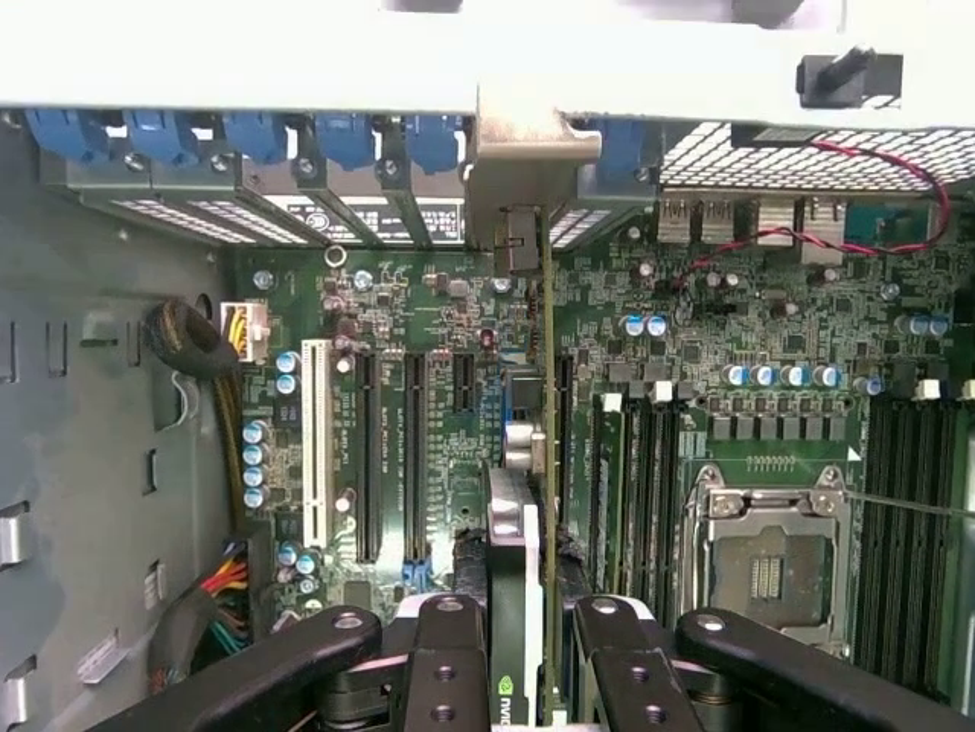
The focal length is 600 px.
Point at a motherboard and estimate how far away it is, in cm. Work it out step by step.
Location: (750, 392)
Endpoints: (245, 442), (953, 456)
Size in pixels = √((953 − 245)² + (456 − 442)²) = 708 px
Actual size ≈ 30.9 cm
Depth = focal length × actual size ÷ size in pixels = 600 × 30.9 ÷ 708 = 26.2 cm
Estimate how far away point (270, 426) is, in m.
0.255
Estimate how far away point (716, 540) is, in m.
0.264
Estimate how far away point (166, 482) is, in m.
0.209
